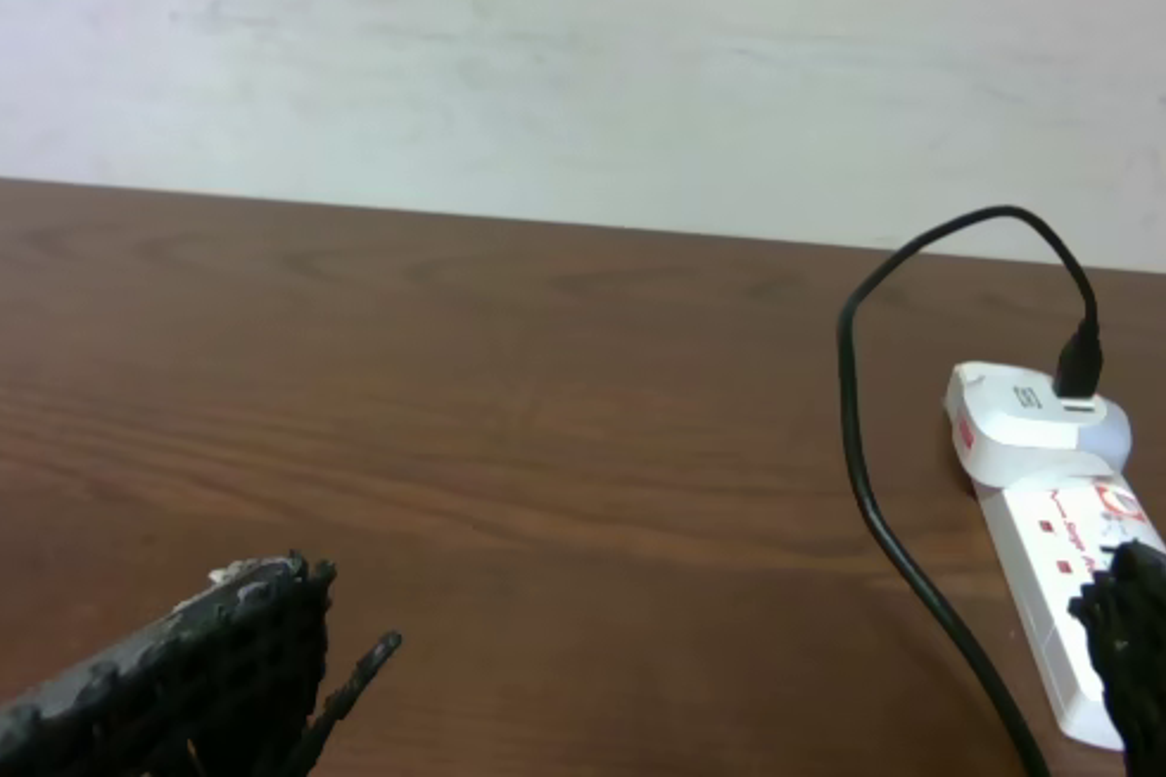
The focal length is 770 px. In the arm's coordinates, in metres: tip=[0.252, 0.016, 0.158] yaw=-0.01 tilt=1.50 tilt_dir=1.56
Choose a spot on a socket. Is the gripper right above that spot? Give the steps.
Socket: at (1048, 526)
Going straight down, the gripper lands: below the image
Error right in the image ≈ 0.148 m
Error up in the image ≈ 0.174 m
Image right, in the arm's axes = (cos(yaw), sin(yaw)) = (cos(-0.01), sin(-0.01)) = (1.000, -0.010)
Image up, in the arm's axes = (-sin(yaw), cos(yaw)) = (0.010, 1.000)
Move = error right × image right + error up × image up = 0.148 × (1.000, -0.010) + 0.174 × (0.010, 1.000) = (0.150, 0.173) m
New position = tip + move = (0.252, 0.016) + (0.150, 0.173) = (0.402, 0.189) m
Length of the move = √(0.150² + 0.173²) = 0.229 m
Lined up (within 0.02 m)? 0.229 ≥ 0.02, so no
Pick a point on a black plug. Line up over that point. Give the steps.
Black plug: at (1081, 374)
Going straight down, the gripper lands: below the image
Error right in the image ≈ 0.171 m
Error up in the image ≈ 0.223 m
Image right, in the arm's axes = (cos(yaw), sin(yaw)) = (cos(-0.01), sin(-0.01)) = (1.000, -0.010)
Image up, in the arm's axes = (-sin(yaw), cos(yaw)) = (0.010, 1.000)
Move = error right × image right + error up × image up = 0.171 × (1.000, -0.010) + 0.223 × (0.010, 1.000) = (0.173, 0.221) m
New position = tip + move = (0.252, 0.016) + (0.173, 0.221) = (0.425, 0.237) m
Length of the move = √(0.173² + 0.221²) = 0.281 m
Lined up before the move (within 0.02 m)? 0.281 ≥ 0.02, so no
